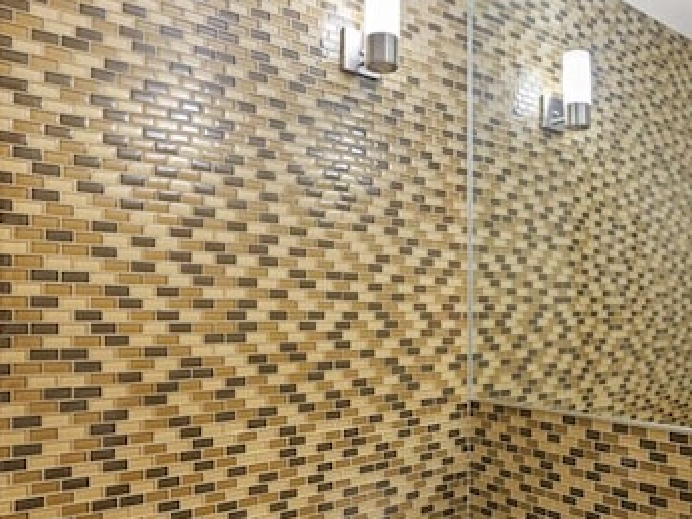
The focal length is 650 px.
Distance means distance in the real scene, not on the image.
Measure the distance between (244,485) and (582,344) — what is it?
937 millimetres

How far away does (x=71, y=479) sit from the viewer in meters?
1.32

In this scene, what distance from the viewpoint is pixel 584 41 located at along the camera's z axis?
1.73 m

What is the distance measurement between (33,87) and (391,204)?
0.84 m

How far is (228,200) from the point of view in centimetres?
154

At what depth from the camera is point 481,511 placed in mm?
1820

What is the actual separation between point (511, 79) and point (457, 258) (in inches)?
22.1

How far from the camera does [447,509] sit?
1.82 metres

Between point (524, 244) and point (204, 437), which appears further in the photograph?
point (524, 244)

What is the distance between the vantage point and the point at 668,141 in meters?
1.49

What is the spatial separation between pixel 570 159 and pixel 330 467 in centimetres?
106

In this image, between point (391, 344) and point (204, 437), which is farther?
point (391, 344)

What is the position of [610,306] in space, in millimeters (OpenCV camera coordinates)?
(699, 123, 1612)

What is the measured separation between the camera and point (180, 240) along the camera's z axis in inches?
57.9

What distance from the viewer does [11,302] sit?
1304mm

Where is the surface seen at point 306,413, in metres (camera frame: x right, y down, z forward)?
(-0.09, 0.38, 1.60)

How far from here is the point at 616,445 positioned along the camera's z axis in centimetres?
146

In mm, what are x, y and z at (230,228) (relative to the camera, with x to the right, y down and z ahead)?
(-249, -65, 1534)

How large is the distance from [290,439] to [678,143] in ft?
3.85

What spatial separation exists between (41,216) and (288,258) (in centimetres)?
51

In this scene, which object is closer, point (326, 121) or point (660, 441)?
point (660, 441)
